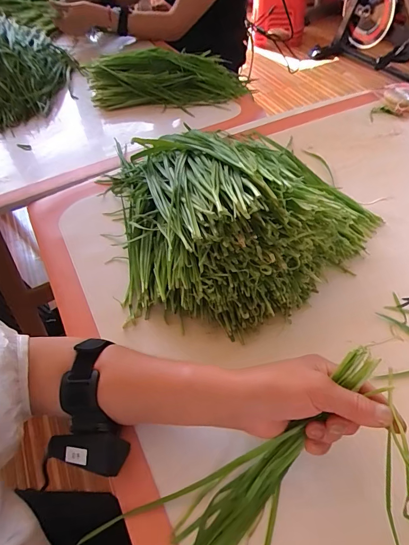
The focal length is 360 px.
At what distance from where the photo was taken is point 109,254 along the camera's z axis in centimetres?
48.8

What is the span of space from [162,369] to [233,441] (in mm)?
100

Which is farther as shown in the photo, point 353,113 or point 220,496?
point 353,113

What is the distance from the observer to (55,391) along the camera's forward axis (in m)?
0.341

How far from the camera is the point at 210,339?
1.322ft

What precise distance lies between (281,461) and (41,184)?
52.2 centimetres

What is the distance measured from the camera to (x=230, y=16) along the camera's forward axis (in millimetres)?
988

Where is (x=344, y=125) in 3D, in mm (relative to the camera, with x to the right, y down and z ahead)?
(260, -272, 670)

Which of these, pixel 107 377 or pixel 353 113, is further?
pixel 353 113

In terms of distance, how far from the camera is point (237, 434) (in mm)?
340

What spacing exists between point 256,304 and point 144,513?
0.217 metres

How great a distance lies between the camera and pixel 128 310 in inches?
16.96

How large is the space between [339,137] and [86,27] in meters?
0.712

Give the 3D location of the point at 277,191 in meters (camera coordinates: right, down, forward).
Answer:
(0.072, -0.079, 0.355)

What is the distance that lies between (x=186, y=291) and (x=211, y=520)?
20.6cm

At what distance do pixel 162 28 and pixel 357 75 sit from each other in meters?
1.779

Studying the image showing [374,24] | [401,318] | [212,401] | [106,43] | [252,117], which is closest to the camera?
[212,401]

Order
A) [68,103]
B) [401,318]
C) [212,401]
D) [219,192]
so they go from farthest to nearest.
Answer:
[68,103] > [401,318] > [219,192] > [212,401]

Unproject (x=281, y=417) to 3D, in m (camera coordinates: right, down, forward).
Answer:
(0.060, 0.113, 0.281)

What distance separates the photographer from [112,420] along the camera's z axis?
1.050 feet

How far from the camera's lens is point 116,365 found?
0.322m

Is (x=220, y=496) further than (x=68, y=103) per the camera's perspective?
No

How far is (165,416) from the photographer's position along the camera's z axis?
0.311 m
